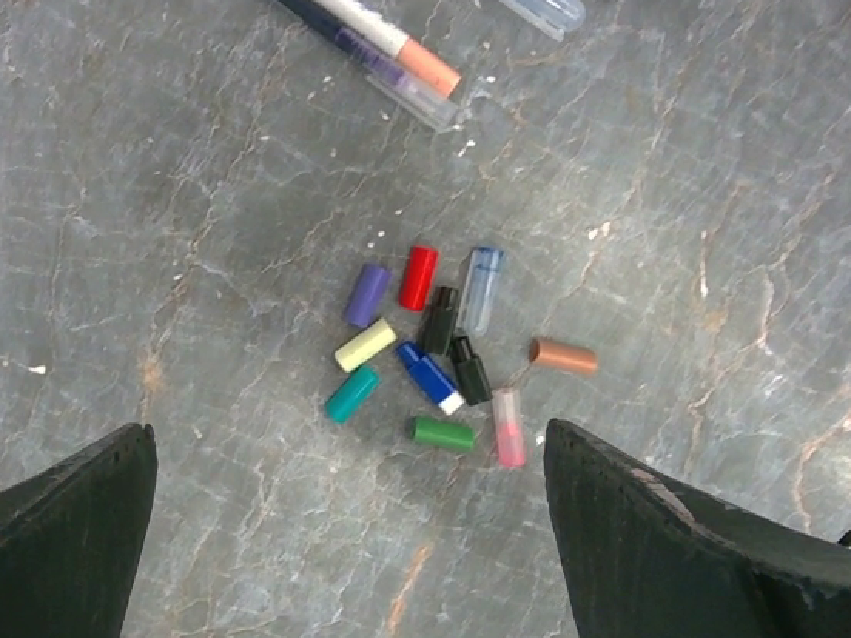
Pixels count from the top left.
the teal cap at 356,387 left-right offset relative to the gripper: 3 mm right
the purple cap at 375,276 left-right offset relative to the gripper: 12 mm right
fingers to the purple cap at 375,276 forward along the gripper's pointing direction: 150 mm
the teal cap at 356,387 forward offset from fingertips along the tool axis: 115 mm
